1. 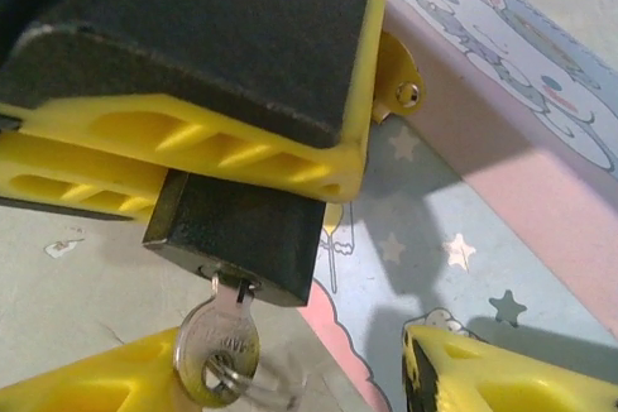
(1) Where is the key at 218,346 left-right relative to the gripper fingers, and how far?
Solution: Maybe 1.4 cm left.
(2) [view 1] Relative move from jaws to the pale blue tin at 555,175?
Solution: To get to the pale blue tin at 555,175: 4.4 cm right, 3.3 cm up and 0.9 cm forward.
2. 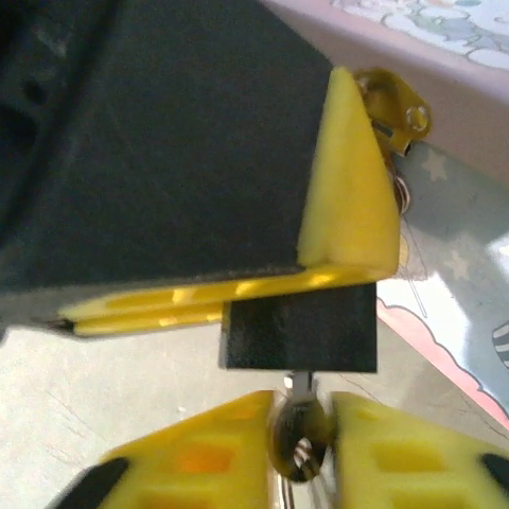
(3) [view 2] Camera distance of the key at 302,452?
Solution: The depth is 8.2 cm.
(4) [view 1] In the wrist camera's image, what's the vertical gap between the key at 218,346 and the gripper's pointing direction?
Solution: Should be 1.1 cm up.
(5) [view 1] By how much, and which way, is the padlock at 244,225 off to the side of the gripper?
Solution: I'd say 1.0 cm left.
